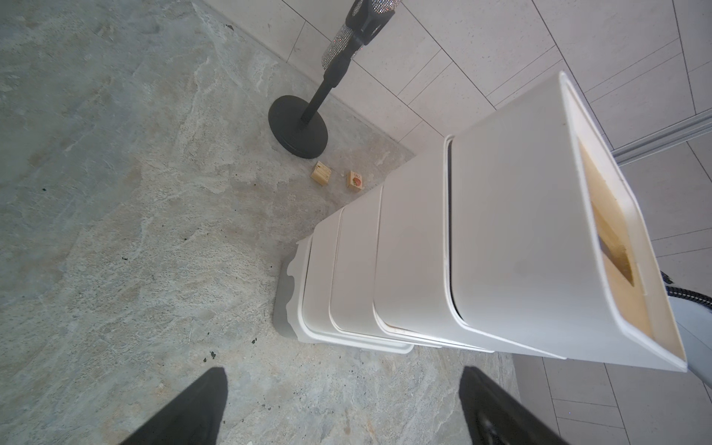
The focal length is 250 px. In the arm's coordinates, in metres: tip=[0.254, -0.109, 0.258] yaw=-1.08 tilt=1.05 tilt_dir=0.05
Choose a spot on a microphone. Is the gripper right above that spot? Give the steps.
Microphone: at (297, 125)
Going straight down, the gripper lands at: (213, 363)
Gap right in the picture ≈ 0.059 m
Gap up in the picture ≈ 0.347 m
Picture right, in the arm's axes = (cos(yaw), sin(yaw)) = (cos(-1.08), sin(-1.08)) = (0.471, -0.882)
Picture up, in the arm's axes = (-sin(yaw), cos(yaw)) = (0.882, 0.471)
Move = gap right · picture right + gap up · picture up = 0.059 · (0.471, -0.882) + 0.347 · (0.882, 0.471) = (0.334, 0.111) m
Goal = tip + move = (0.254, -0.109) + (0.334, 0.111) = (0.588, 0.002) m
Length of the move = √(0.334² + 0.111²) = 0.352 m
Lined up (within 0.02 m)? 0.352 ≥ 0.02, so no
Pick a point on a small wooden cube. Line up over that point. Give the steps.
Small wooden cube: at (322, 172)
Going straight down, the gripper lands at: (213, 363)
Gap right in the picture ≈ 0.114 m
Gap up in the picture ≈ 0.281 m
Picture right, in the arm's axes = (cos(yaw), sin(yaw)) = (cos(-1.08), sin(-1.08)) = (0.471, -0.882)
Picture up, in the arm's axes = (-sin(yaw), cos(yaw)) = (0.882, 0.471)
Move = gap right · picture right + gap up · picture up = 0.114 · (0.471, -0.882) + 0.281 · (0.882, 0.471) = (0.302, 0.032) m
Goal = tip + move = (0.254, -0.109) + (0.302, 0.032) = (0.556, -0.077) m
Length of the move = √(0.302² + 0.032²) = 0.304 m
Lined up before moving (within 0.02 m)? 0.304 ≥ 0.02, so no
